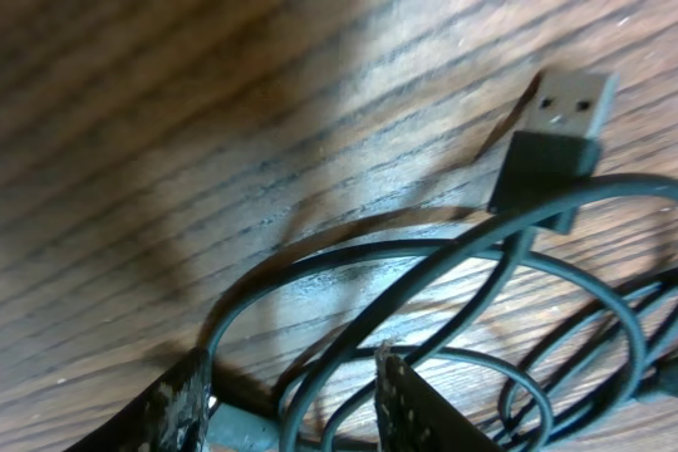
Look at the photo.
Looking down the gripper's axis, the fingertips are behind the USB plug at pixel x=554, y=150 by 0.011 meters.
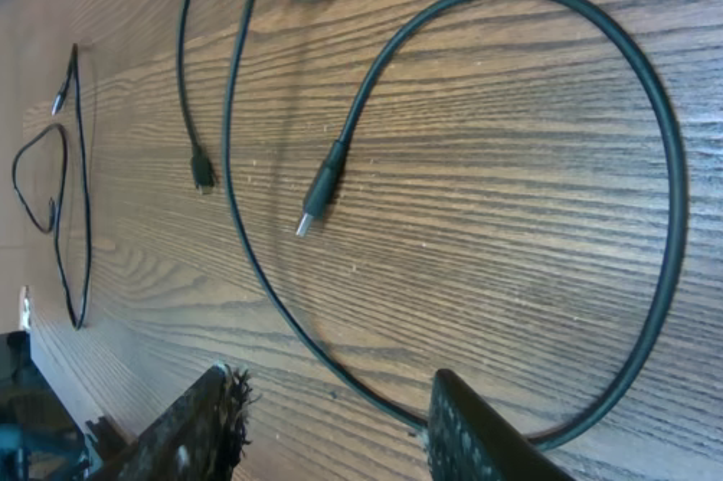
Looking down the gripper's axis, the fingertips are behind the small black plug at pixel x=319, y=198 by 0.135 meters.
